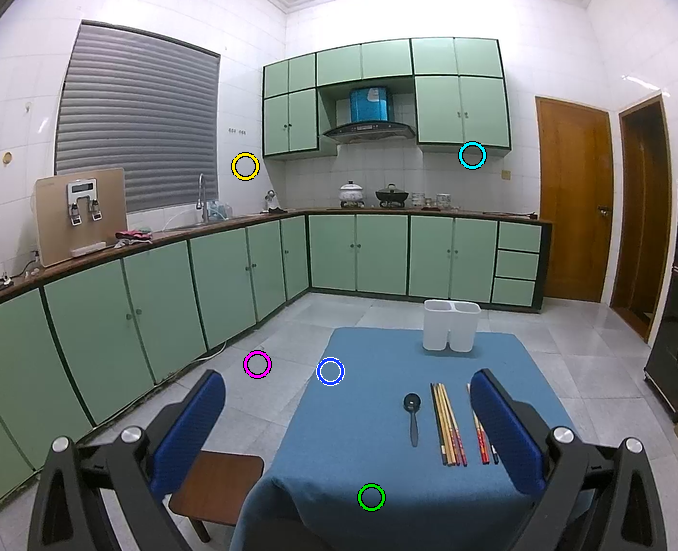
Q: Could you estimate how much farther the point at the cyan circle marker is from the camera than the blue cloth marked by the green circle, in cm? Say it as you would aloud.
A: Two hundred thirteen centimetres.
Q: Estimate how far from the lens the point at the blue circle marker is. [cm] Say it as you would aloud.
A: Seventy centimetres.
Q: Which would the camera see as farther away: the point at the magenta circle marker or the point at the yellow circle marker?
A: The point at the yellow circle marker.
